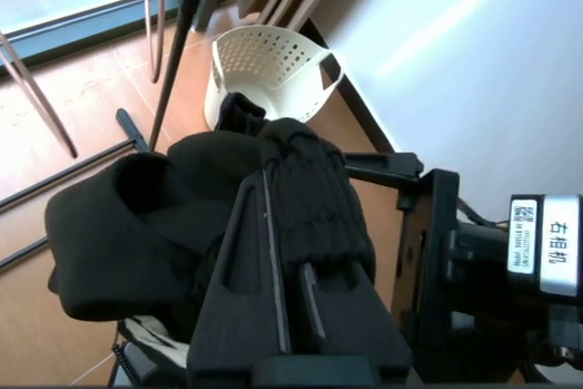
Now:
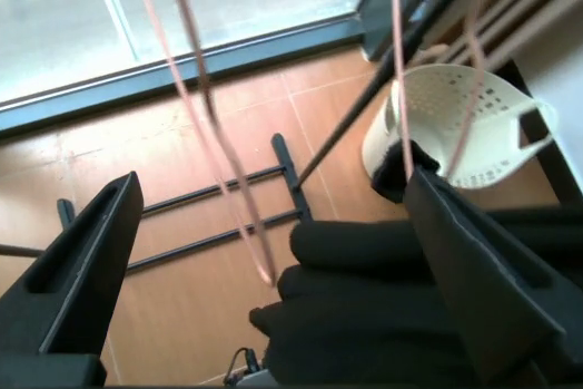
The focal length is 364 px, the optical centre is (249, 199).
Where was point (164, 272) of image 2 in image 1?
[27, 269]
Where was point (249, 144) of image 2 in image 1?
[93, 123]
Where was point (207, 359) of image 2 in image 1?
[96, 341]
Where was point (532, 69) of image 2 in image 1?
[326, 27]
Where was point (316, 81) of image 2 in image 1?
[150, 55]
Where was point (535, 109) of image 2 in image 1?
[330, 56]
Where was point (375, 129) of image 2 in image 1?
[210, 91]
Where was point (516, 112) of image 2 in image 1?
[316, 60]
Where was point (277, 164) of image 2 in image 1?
[126, 138]
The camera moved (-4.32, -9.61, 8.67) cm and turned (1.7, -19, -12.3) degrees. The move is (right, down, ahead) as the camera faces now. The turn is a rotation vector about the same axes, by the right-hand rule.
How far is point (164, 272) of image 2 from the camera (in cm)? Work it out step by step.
In image 1: (27, 269)
Lens distortion: small
With the camera's turn undone = (27, 269) rotated by (-1.7, 19, 12.3) degrees = (159, 239)
Shift in y = 239 - 272 = -33 px
Pixels from centre = 239 - 199 = 40 px
Depth = (focal length × move down - pixels from centre × move ahead) / shift = (364 × (-9.61) - 40 × 8.67) / (-33) = (-3498.04 - 346.8) / (-33) = -3844.84 / (-33) = 116.5 cm
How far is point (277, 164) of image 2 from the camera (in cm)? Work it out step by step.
In image 1: (126, 138)
Lens distortion: small
With the camera's turn undone = (126, 138) rotated by (-1.7, 19, 12.3) degrees = (264, 141)
Shift in y = 141 - 164 = -23 px
Pixels from centre = 141 - 199 = -58 px
Depth = (focal length × move down - pixels from centre × move ahead) / shift = (364 × (-9.61) - (-58) × 8.67) / (-23) = (-3498.04 - (-502.86)) / (-23) = -2995.18 / (-23) = 130.2 cm
